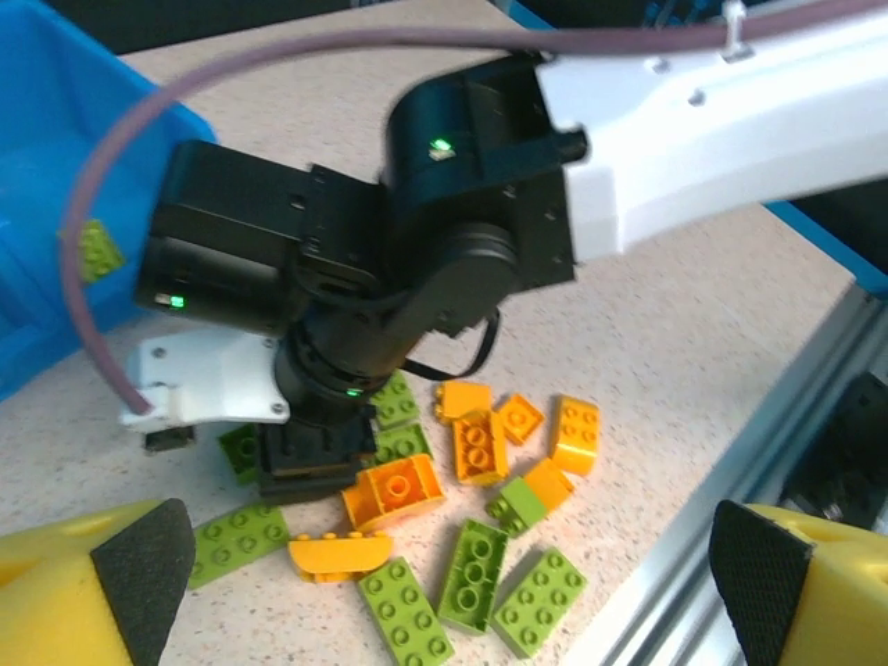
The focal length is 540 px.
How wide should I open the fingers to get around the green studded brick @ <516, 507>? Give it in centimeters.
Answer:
I'd estimate 3.3 cm.
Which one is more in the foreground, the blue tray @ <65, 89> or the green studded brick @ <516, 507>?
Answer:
The green studded brick is in front.
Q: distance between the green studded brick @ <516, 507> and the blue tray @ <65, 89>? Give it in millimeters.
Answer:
Best guess: 502 mm.
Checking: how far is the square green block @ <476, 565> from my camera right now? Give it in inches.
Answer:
Around 13.7 in.
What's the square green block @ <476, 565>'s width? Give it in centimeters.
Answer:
Maybe 3.3 cm.
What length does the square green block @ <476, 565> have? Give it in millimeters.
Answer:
It's 65 mm long.
